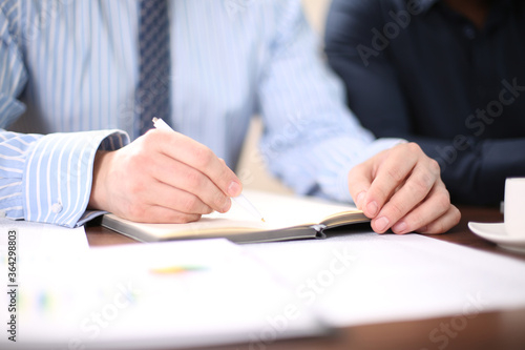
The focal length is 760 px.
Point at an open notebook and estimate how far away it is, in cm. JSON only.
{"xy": [249, 226], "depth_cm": 71.0}
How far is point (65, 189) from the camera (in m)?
0.785
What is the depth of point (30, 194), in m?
0.793
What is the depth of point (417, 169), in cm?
79.3
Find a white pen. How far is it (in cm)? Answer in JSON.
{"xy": [236, 199], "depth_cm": 74.4}
